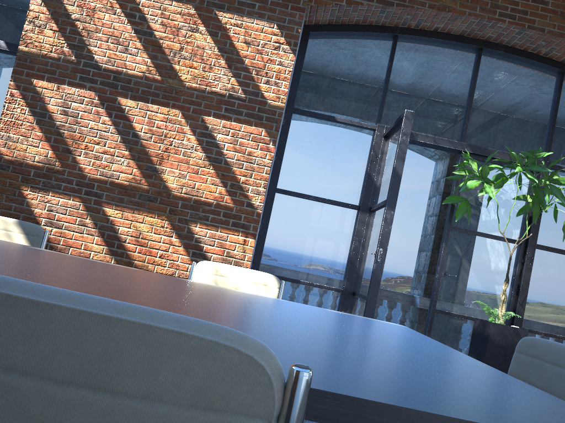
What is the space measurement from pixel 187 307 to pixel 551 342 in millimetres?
1289

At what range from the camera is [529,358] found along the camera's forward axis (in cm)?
181

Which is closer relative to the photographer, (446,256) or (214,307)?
(214,307)

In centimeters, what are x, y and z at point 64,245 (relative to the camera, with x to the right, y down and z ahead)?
(-189, 13, 425)

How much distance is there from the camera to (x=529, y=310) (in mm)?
4818

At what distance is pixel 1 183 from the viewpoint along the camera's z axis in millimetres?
4268

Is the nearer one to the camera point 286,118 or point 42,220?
point 42,220

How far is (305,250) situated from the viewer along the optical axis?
4.79 metres

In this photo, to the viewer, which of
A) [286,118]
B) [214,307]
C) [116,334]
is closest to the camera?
[116,334]

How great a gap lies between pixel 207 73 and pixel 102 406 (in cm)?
427

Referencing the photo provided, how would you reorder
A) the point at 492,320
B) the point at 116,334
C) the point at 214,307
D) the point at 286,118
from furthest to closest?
the point at 286,118 > the point at 492,320 > the point at 214,307 > the point at 116,334

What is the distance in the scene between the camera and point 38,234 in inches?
113

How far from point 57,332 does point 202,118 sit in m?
4.10

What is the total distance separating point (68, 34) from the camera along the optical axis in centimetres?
437

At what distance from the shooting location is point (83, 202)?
4.28 metres

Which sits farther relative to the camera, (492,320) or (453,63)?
(453,63)

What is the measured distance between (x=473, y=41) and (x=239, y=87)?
7.96ft

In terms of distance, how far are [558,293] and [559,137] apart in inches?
62.0

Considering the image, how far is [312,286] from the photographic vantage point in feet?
15.5

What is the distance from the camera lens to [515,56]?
491cm

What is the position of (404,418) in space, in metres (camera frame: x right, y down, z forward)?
(0.19, 0.29, 0.77)

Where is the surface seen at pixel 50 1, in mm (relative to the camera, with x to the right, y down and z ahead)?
(-2080, -2057, 4383)

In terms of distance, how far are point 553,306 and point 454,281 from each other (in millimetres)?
1010
